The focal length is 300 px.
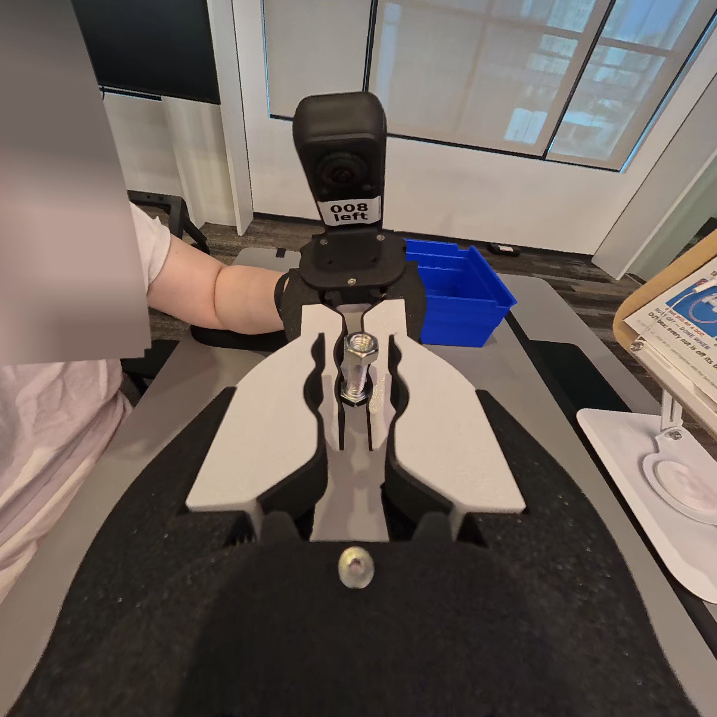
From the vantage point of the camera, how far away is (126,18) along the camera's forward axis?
1065mm

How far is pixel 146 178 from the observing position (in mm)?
2474

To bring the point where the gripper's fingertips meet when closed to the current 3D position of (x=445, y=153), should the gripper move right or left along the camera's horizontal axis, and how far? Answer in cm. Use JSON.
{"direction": "right", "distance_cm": 71.4}

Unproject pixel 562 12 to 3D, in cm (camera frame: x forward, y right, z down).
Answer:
(200.7, 136.1, -230.6)

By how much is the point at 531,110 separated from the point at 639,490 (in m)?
3.048

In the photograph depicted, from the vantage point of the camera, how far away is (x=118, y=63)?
113.9 centimetres

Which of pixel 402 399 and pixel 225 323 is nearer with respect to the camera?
pixel 402 399

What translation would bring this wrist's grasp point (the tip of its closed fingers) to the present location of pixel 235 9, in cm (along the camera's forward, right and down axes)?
(177.4, -78.3, -221.6)

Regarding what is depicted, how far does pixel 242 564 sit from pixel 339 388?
0.126 metres

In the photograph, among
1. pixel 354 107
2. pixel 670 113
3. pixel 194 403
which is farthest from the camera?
pixel 670 113

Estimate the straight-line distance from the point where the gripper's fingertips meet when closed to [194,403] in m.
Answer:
0.322

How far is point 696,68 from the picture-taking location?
2.122 m

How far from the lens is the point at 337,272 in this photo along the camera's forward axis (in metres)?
0.200

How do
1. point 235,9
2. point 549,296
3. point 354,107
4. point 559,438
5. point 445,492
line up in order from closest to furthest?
point 445,492 → point 354,107 → point 559,438 → point 549,296 → point 235,9

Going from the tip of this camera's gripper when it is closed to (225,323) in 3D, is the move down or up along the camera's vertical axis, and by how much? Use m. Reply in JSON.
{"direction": "up", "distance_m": 0.038}

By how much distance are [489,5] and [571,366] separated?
9.186 feet

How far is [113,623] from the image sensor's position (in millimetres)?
45

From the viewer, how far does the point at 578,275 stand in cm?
274.3

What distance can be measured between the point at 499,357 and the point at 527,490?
499mm

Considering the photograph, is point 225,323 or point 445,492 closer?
point 445,492

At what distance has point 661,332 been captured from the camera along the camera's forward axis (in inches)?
13.04

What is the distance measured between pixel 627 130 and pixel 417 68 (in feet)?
5.825

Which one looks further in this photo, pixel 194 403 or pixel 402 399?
pixel 194 403

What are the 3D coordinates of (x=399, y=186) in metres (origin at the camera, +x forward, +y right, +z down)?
(2.606, 0.354, -1.487)

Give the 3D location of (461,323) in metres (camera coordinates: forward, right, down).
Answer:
(0.484, 0.165, -0.056)

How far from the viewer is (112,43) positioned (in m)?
1.104

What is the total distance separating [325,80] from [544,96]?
166.1 cm
